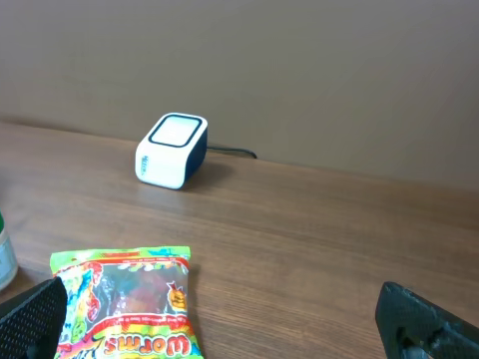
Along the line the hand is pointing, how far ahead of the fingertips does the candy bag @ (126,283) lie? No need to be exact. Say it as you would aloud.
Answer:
fifteen centimetres
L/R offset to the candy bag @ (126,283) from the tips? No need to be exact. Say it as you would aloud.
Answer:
nine centimetres left
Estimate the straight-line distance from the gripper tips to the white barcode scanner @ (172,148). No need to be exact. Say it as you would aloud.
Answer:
forty-two centimetres
